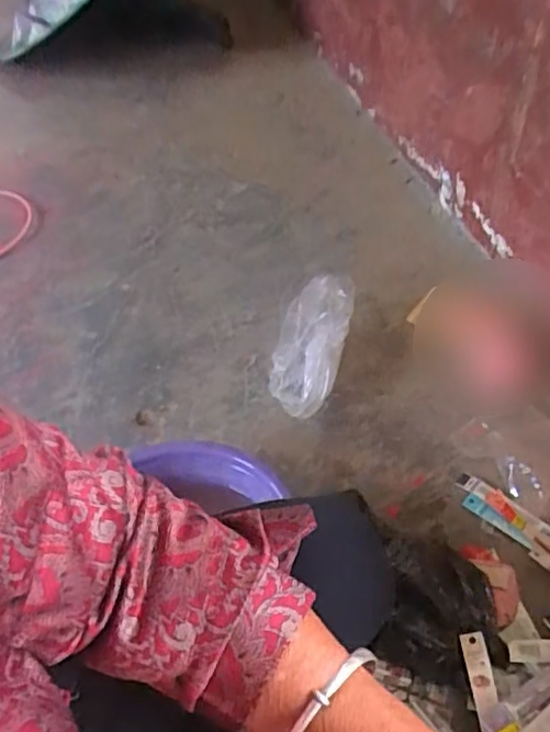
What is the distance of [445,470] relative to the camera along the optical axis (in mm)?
902

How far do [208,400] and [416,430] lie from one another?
333 millimetres

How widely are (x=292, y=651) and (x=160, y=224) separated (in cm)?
112.3

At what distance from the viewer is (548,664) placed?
0.686 meters

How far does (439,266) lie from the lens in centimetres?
126.5

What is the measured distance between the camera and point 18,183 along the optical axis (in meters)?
1.451

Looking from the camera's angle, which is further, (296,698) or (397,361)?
(397,361)

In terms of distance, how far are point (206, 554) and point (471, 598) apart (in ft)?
1.679

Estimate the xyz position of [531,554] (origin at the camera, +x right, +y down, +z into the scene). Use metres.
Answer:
(0.335, 0.246, 0.801)

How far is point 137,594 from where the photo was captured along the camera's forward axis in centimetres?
29.4

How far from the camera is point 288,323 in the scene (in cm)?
106.2

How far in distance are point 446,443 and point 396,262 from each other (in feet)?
1.488

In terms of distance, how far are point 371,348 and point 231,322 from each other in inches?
9.59

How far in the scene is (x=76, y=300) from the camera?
3.970 ft

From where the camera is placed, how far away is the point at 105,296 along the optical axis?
3.877 feet

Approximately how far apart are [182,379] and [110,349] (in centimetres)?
12.3

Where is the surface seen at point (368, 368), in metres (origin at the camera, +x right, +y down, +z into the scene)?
(0.155, 0.004, 1.059)

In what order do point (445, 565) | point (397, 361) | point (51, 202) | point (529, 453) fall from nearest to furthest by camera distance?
point (445, 565)
point (529, 453)
point (397, 361)
point (51, 202)

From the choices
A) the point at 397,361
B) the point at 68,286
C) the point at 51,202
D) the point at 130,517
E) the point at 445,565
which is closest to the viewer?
the point at 130,517

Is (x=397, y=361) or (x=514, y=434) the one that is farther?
(x=397, y=361)

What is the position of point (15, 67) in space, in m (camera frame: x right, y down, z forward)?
(-0.623, -0.717, 1.661)

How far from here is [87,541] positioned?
0.281 m
